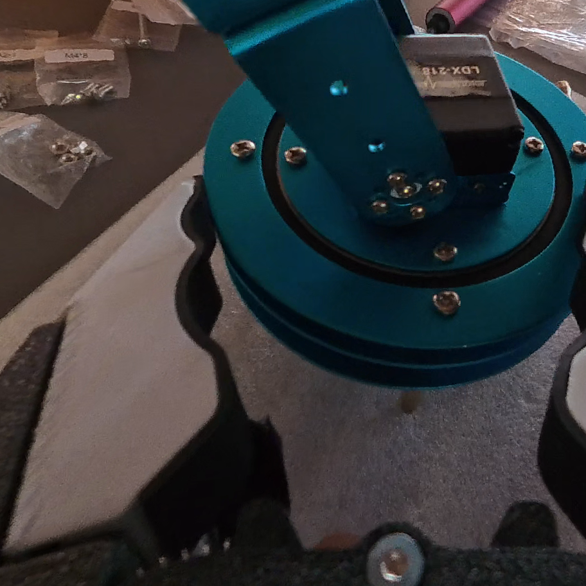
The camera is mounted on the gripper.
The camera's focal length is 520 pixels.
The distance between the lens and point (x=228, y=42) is 80 millimeters.
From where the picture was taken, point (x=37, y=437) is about 79 millimeters away.
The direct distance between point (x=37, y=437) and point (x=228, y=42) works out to 61 millimeters.
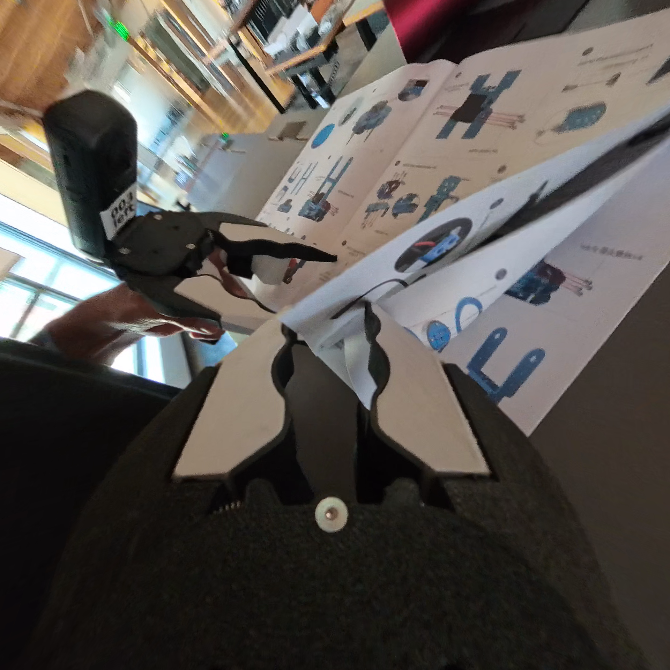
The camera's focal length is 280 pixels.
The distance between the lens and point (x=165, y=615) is 40 millimeters.
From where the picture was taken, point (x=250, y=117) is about 4643 millimeters away.
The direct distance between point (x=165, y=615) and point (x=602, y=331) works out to 172 millimeters.
